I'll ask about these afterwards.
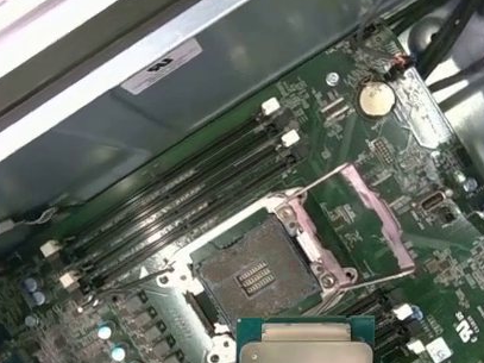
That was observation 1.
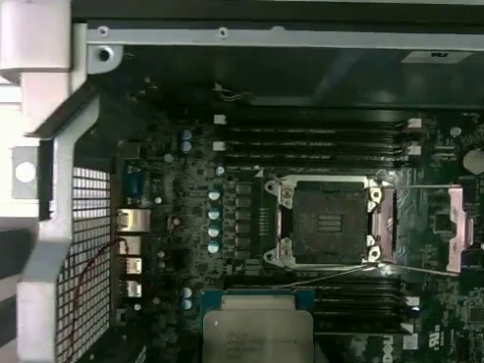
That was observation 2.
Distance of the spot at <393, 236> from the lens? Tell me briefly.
Around 12.2 in.
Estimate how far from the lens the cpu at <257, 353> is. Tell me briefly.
The cpu at <257, 353> sits about 5.6 in away.
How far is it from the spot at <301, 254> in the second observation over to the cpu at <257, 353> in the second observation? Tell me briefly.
~6.7 in
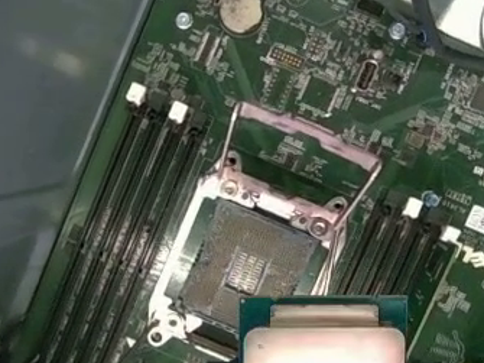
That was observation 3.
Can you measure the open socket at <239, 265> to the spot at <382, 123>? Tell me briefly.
~3.8 in
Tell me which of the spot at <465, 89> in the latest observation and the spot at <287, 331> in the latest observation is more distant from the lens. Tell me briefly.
The spot at <465, 89> in the latest observation lies farther out.
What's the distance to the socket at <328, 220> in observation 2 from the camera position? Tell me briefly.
Estimated at 12.2 in.
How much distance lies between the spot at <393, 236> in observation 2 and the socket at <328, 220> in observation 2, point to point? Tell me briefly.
roughly 2.1 in
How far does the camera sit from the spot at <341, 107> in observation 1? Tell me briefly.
10.8 in or so.
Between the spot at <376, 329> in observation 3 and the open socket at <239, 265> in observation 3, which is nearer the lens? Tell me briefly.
The spot at <376, 329> in observation 3 sits closer.
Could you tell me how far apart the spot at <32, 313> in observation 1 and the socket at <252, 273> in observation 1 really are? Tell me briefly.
Around 5.4 in.
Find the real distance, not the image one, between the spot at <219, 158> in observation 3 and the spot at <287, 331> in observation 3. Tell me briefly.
5.7 in
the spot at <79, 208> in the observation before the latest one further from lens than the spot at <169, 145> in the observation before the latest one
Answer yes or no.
No.
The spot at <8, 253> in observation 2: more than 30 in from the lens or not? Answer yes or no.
No.
